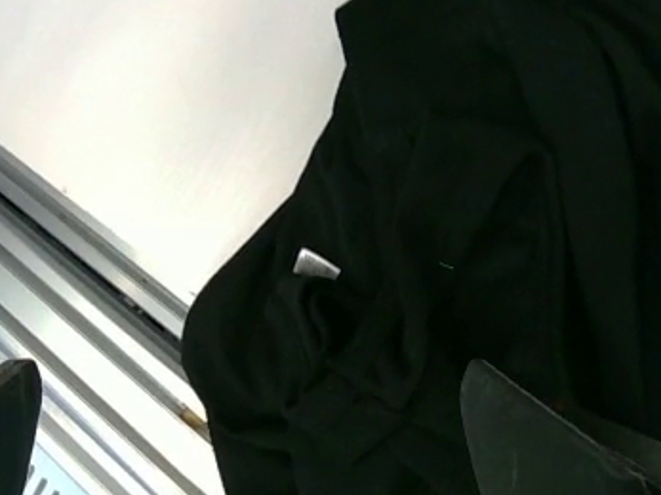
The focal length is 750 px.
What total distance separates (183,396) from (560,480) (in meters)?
0.291

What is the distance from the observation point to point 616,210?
26.4cm

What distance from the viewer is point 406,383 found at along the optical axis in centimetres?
26.2

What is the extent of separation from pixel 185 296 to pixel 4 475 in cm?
25.4

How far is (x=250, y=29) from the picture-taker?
36.9 cm

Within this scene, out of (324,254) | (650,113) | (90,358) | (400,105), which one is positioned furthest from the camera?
(90,358)

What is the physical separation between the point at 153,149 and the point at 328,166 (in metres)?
0.121

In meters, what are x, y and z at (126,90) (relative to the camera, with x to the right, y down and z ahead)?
(-0.109, -0.084, 0.395)

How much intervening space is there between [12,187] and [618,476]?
0.417m

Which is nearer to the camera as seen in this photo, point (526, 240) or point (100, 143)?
point (526, 240)

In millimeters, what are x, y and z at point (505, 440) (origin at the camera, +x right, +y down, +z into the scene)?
(30, 33, 129)

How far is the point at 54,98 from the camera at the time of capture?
41.4cm

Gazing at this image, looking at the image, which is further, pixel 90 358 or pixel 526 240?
pixel 90 358

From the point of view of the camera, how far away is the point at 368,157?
29.3cm

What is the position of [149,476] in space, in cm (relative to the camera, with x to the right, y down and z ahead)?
(-9.5, 12.0, 37.8)

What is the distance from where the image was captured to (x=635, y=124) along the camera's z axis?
26.5 cm

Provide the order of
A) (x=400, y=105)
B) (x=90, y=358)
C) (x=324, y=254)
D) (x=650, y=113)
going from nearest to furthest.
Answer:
1. (x=650, y=113)
2. (x=400, y=105)
3. (x=324, y=254)
4. (x=90, y=358)

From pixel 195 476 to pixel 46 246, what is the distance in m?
0.160

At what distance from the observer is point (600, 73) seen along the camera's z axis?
25.8 cm

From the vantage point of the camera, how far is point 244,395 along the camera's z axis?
340 millimetres

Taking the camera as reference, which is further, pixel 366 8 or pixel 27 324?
pixel 27 324

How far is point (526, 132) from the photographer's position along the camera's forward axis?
0.263m

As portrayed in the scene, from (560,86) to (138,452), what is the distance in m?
0.269
